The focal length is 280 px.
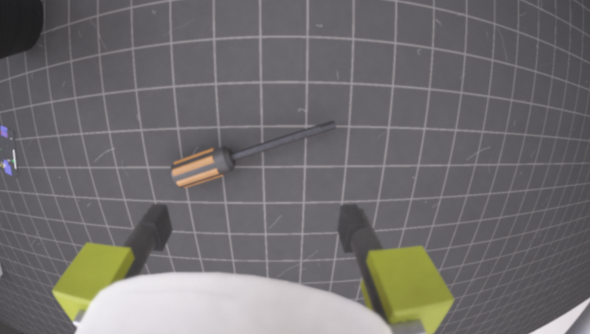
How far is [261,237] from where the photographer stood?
8.65 inches

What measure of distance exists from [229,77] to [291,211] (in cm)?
10.7

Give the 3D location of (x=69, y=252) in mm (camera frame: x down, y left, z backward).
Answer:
(95, 244, -224)

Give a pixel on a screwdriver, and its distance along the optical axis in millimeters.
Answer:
(226, 158), 173 millimeters

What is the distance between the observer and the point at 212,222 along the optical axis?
21.2 cm

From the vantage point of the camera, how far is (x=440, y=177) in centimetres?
20.7

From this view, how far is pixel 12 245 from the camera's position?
0.222m

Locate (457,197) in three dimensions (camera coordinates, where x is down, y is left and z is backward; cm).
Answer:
(2.7, -14.3, -21.6)

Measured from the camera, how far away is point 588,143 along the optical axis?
0.205 m

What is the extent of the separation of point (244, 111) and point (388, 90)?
98 millimetres

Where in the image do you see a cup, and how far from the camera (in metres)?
[8,31], 0.100 metres

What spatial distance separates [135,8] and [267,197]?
0.545 ft

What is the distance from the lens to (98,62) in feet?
0.510

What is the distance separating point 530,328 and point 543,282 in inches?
7.81

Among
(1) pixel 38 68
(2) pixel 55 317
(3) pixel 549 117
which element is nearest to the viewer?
(1) pixel 38 68

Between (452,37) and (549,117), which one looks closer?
(452,37)

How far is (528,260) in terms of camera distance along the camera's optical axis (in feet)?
0.883

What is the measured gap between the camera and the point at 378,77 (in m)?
0.174
